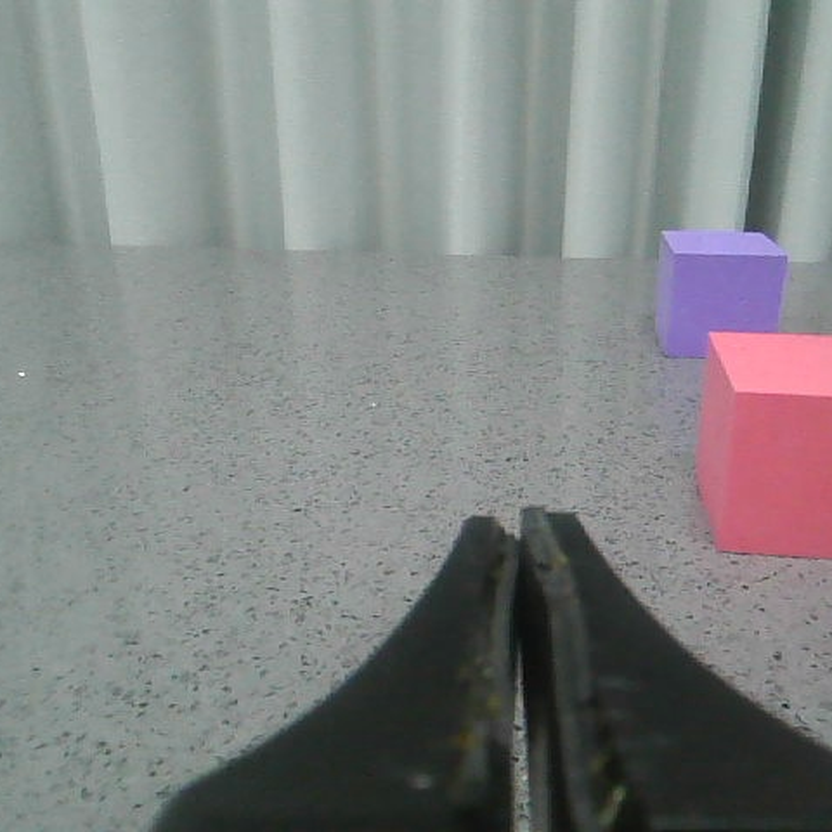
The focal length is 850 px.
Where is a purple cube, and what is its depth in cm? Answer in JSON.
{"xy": [720, 278], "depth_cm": 45.4}
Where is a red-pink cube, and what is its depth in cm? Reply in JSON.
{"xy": [810, 416], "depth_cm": 27.0}
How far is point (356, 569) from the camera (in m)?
0.278
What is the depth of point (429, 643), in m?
0.083
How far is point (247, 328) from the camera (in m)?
0.507
